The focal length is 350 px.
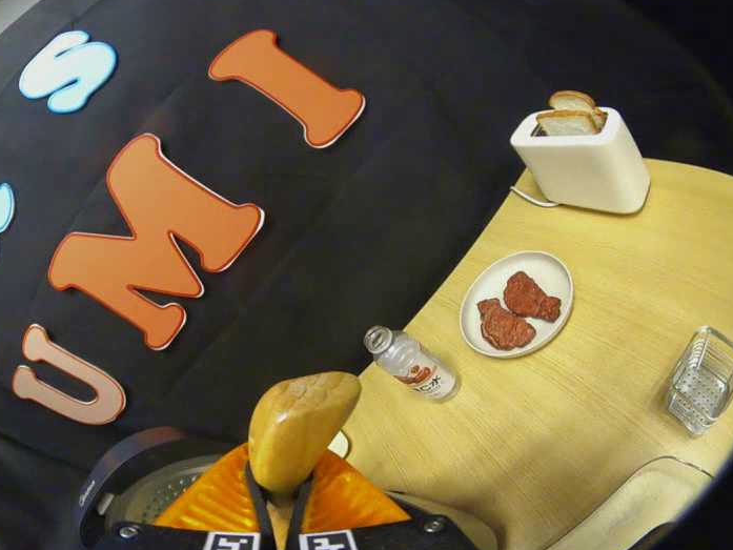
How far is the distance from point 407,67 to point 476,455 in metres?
0.79

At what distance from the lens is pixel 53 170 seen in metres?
0.38

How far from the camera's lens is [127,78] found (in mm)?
392

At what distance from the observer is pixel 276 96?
511 mm

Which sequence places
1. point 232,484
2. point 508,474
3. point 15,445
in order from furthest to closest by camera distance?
1. point 15,445
2. point 508,474
3. point 232,484

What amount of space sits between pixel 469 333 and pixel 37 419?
3.433 ft

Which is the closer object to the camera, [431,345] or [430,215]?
[431,345]

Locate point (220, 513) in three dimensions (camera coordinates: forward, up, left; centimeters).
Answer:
(6.8, -8.0, 3.7)

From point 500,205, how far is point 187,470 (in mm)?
807

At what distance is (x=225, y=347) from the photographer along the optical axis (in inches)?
23.68

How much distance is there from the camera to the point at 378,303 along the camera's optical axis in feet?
2.28

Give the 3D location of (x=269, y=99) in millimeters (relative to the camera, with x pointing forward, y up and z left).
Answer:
(509, 360, 149)

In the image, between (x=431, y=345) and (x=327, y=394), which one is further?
(x=431, y=345)

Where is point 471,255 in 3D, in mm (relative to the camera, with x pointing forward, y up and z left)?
(708, 50, -232)

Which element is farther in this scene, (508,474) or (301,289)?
(301,289)

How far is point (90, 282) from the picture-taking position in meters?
0.46

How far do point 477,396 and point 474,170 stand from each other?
0.53 m

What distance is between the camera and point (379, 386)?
25.32 inches

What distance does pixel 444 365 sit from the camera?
47.6 cm

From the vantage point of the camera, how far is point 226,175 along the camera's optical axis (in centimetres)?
51.8

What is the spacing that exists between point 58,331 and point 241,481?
0.67 metres

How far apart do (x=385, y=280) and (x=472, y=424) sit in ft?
1.19

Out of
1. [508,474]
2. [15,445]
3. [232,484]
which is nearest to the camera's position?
[232,484]
